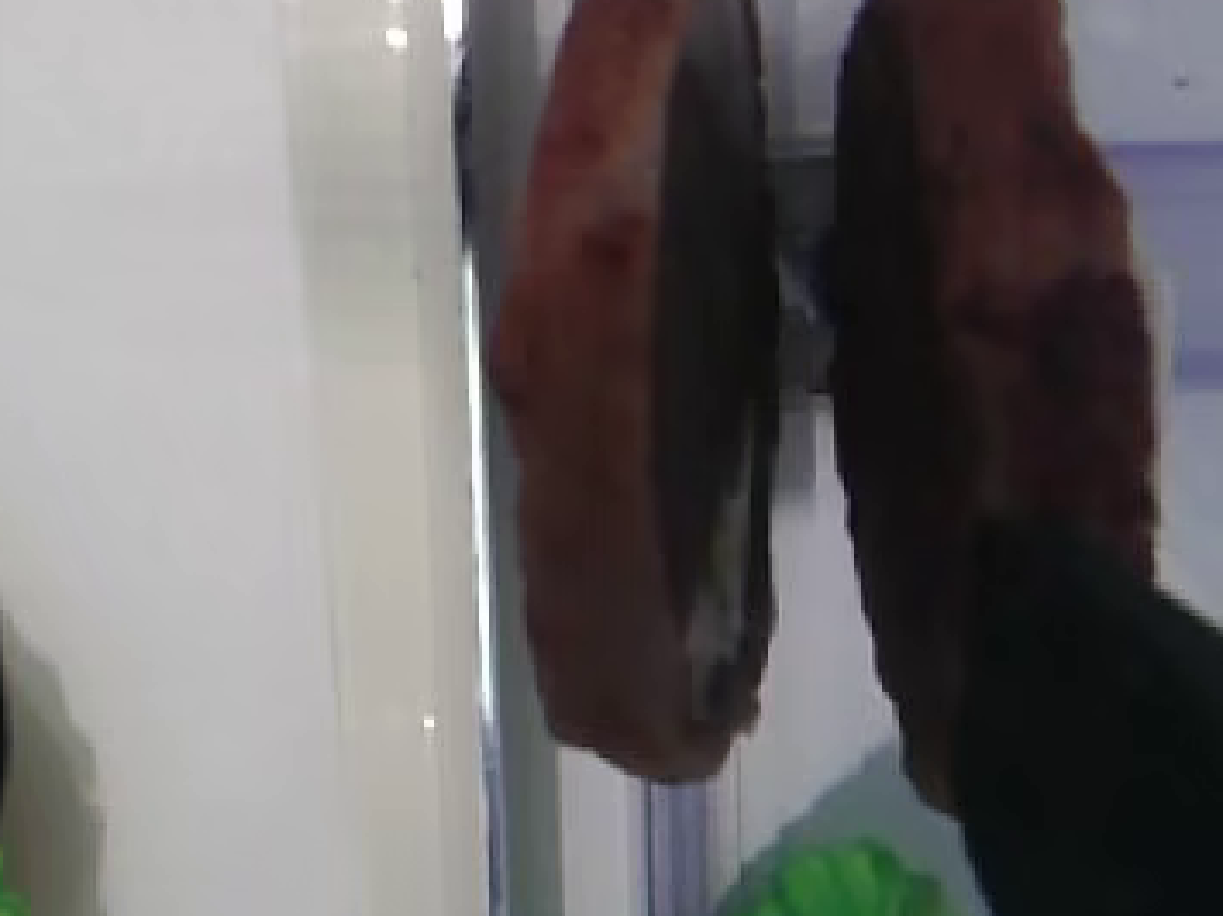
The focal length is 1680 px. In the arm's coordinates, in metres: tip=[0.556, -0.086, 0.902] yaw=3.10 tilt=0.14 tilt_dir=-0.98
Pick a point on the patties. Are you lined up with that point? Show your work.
Patties: at (635, 383)
Where the gripper would land: (496, 502)
Offset right in the image: about 0.012 m
Offset up in the image: about 0.011 m
Image right, in the arm's axes = (cos(yaw), sin(yaw)) = (cos(3.10), sin(3.10)) = (-0.999, 0.042)
Image up, in the arm's axes = (-sin(yaw), cos(yaw)) = (-0.042, -0.999)
Move = offset right * image right + offset up * image up = 0.012 * (-0.999, 0.042) + 0.011 * (-0.042, -0.999) = (-0.012, -0.010) m
Goal = tip + move = (0.556, -0.086) + (-0.012, -0.010) = (0.544, -0.096) m
Length of the move = sqrt((-0.012)^2 + (-0.010)^2) = 0.016 m
Lined up (within 0.02 m)? 0.016 < 0.02, so yes
